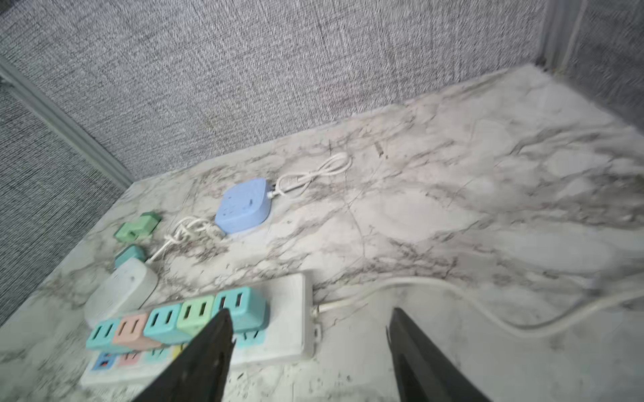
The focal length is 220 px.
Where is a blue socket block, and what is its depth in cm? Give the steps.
Pixel: (245, 208)
Endpoints: (215, 216), (268, 197)
Span in the image = √((268 − 215)² + (216 − 197)²) = 56 px
Physical span ≈ 10.3 cm
Depth = focal length × physical span ÷ span in the image = 220 × 10.3 ÷ 56 = 40.5 cm
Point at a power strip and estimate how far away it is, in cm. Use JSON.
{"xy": [282, 344], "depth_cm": 22.4}
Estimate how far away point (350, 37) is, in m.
0.43
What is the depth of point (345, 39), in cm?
43.4
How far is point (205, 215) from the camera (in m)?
0.49
